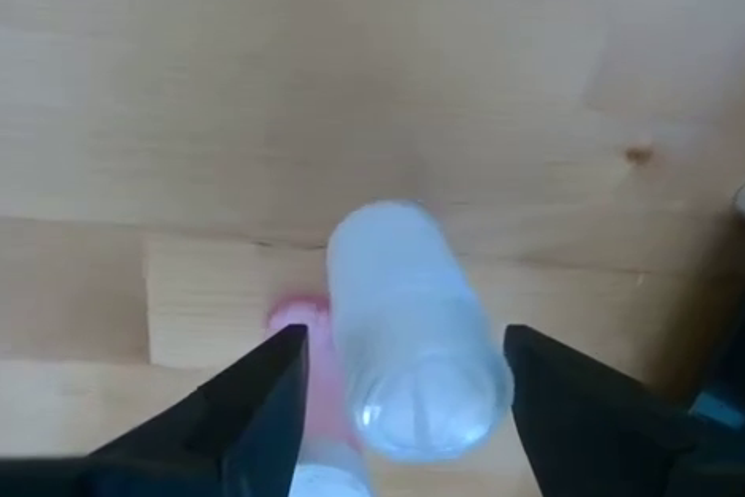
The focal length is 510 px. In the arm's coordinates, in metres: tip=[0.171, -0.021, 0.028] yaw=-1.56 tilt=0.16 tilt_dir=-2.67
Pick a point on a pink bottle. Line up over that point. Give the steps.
Pink bottle: pixel (305, 451)
Going straight down, the gripper lands at: (414, 341)
Gap right in the picture ≈ -0.023 m
Gap up in the picture ≈ -0.011 m
Picture right, in the arm's axes = (cos(yaw), sin(yaw)) = (cos(-1.56), sin(-1.56)) = (0.011, -1.000)
Picture up, in the arm's axes = (-sin(yaw), cos(yaw)) = (1.000, 0.011)
Move = gap right × picture right + gap up × picture up = -0.023 × (0.011, -1.000) + (-0.011) × (1.000, 0.011) = (-0.011, 0.023) m
New position = tip + move = (0.171, -0.021) + (-0.011, 0.023) = (0.160, 0.002) m
Length of the move = √((-0.011)² + 0.023²) = 0.025 m
Already lined up (within 0.02 m)? 0.025 ≥ 0.02, so no
